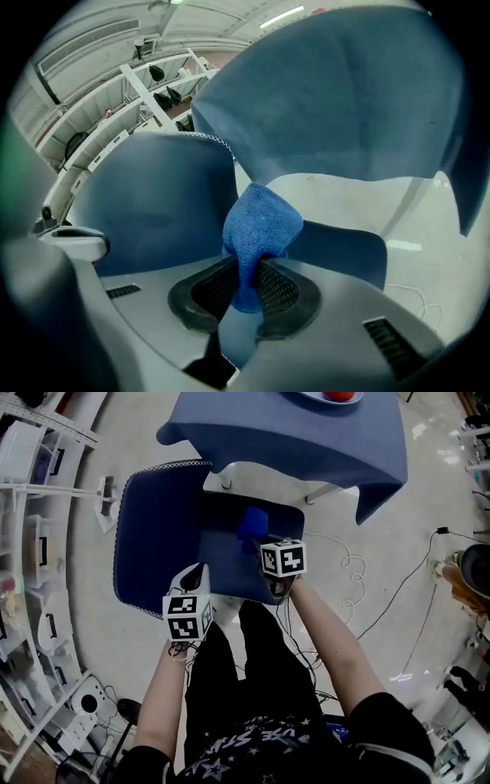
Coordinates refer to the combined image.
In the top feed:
the cloth at (259,223) z-depth:
4.2 in
the seat at (337,249) z-depth:
7.1 in
the surface at (139,170) z-depth:
7.8 in
